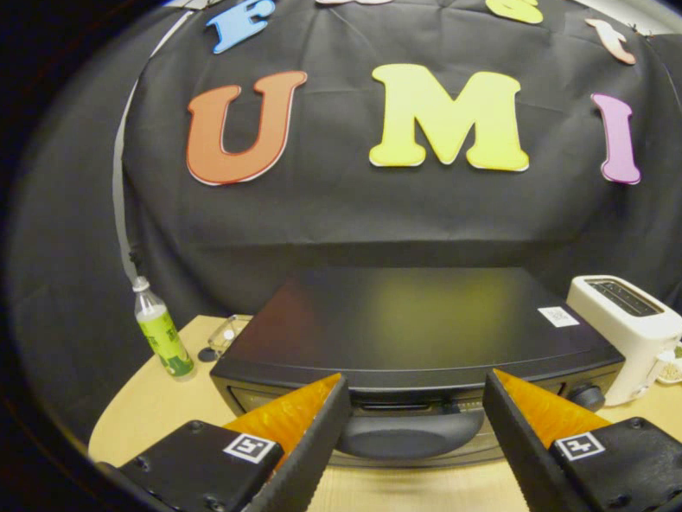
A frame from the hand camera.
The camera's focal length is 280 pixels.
the toaster oven at x=411, y=324 vs the spot at x=264, y=182, which is further away
[A] the spot at x=264, y=182 [B] the toaster oven at x=411, y=324
[A] the spot at x=264, y=182
What is the depth value of the spot at x=467, y=244?
[A] 0.20 m [B] 0.33 m [C] 0.52 m
[C] 0.52 m
Work out how far the small white sticker at x=558, y=317 is from the camera's viewpoint.
[A] 0.19 m [B] 0.10 m [C] 0.14 m [D] 0.07 m
[A] 0.19 m
I want to know how far the spot at x=372, y=192 is from the camera.
[A] 0.54 m [B] 0.38 m
[A] 0.54 m
Tell me the distance between the camera and the spot at x=538, y=278.
[A] 0.92 m [B] 0.51 m
[B] 0.51 m
What distance is the spot at x=521, y=345 from the camera at?
[A] 0.06 m [B] 0.17 m [C] 0.10 m
[B] 0.17 m
Give me the depth of the spot at x=277, y=241.
[A] 0.59 m [B] 0.30 m
[A] 0.59 m
